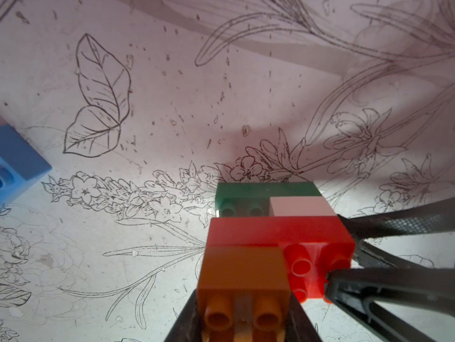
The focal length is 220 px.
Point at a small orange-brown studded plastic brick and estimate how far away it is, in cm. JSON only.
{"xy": [243, 287], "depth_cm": 7.2}
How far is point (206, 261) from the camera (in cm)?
8.1
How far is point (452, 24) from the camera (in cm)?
10.6
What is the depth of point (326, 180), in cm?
13.8
